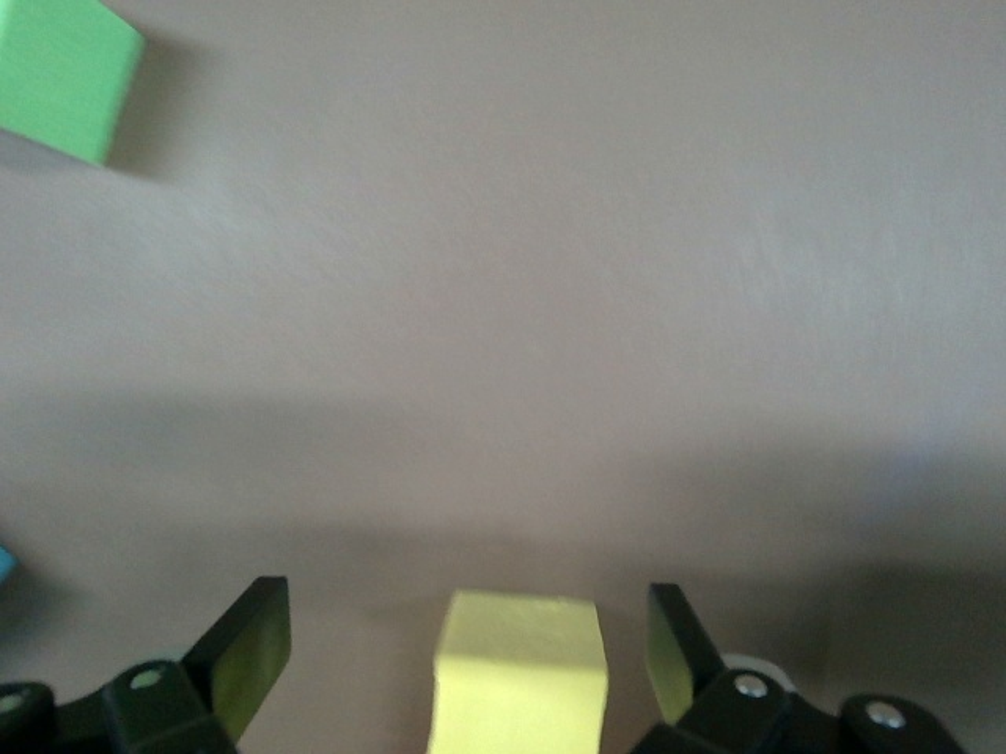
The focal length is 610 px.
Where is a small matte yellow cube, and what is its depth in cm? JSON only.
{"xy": [521, 673], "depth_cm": 20.9}
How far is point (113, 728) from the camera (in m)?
0.093
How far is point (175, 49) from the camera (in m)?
0.258
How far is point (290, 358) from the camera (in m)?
0.266
